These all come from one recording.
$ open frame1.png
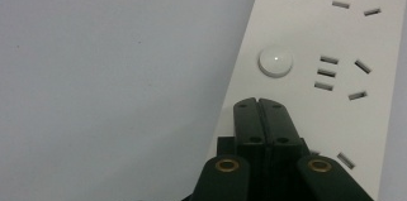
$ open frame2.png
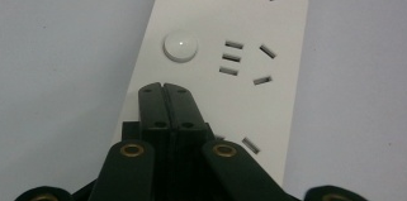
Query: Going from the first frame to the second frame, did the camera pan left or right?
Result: Right.
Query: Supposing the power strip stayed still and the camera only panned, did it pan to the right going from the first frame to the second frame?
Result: Yes.
